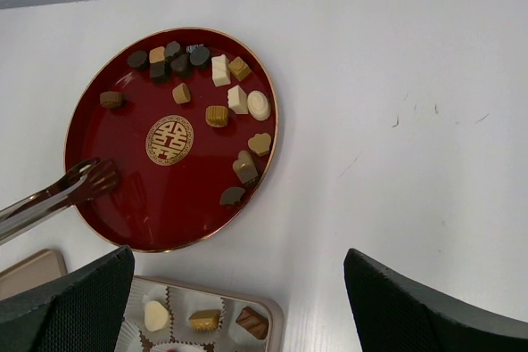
> Is the gripper's left side, from the camera's view, the side facing the gold emblem?
1. no 2. yes
2
> If this image were spun half a turn, would the gripper appear right of the gold emblem?
1. yes 2. no
2
